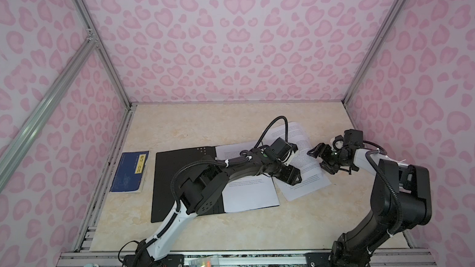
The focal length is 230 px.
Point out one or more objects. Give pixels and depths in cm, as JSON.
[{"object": "blue paperback book", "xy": [129, 173], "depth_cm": 95.6}]
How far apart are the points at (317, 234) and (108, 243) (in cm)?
74.2
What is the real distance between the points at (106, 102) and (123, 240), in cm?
61.7
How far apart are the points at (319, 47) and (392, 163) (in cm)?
67.0
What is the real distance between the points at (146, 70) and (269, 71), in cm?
60.0
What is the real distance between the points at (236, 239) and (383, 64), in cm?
94.4
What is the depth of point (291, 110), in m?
1.21
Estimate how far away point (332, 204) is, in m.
0.88
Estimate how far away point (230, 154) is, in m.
1.02
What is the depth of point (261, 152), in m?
0.75
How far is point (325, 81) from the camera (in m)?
1.17
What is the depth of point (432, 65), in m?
0.76
